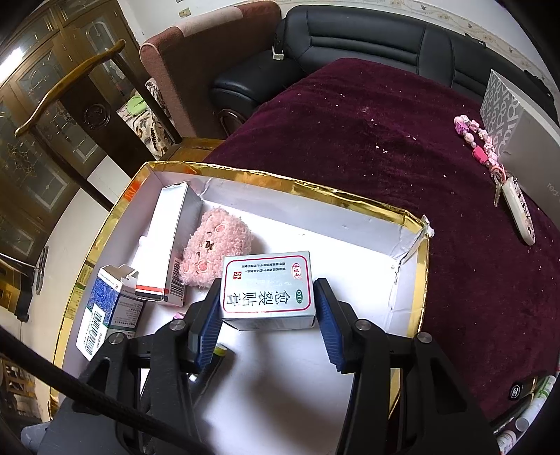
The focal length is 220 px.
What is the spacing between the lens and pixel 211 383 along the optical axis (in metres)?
0.113

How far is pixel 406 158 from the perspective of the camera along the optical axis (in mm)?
175

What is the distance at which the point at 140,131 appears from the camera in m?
1.306

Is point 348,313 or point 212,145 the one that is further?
point 212,145

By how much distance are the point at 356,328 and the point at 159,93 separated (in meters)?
1.238

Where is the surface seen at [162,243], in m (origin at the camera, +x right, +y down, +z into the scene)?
(-0.074, 0.009, 0.137)

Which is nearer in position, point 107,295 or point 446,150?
point 107,295

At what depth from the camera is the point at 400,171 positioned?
16.9 cm

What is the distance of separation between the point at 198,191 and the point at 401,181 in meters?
0.178

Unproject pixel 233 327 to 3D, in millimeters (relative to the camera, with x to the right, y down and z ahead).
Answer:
(-20, 55, 112)

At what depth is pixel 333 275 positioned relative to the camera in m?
0.136

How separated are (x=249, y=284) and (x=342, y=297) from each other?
0.065 meters

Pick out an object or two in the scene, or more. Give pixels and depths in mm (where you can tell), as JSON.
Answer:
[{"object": "gold-rimmed white tray", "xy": [412, 280], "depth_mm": 101}, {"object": "grey box", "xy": [518, 139]}, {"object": "pink plush", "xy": [217, 252], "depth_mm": 126}, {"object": "blue-white box", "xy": [109, 308], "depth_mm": 112}, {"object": "pink bead keychain", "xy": [490, 157]}]

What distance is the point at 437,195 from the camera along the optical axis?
150 mm

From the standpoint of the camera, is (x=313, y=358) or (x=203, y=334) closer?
(x=203, y=334)

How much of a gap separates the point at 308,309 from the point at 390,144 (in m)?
0.190

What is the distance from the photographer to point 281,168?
18.9cm

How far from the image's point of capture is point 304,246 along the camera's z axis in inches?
5.80
